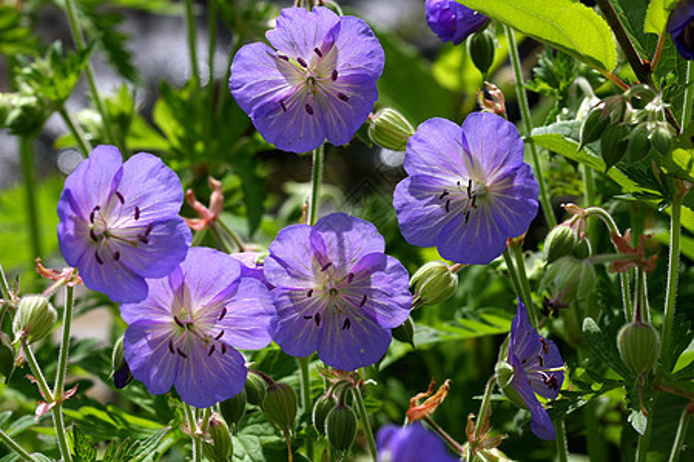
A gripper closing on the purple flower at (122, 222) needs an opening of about 3.6 centimetres.
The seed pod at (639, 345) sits 31.7 centimetres from the camera.
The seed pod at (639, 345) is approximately 0.9 centimetres in width.
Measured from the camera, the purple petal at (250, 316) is 32.3 centimetres away.
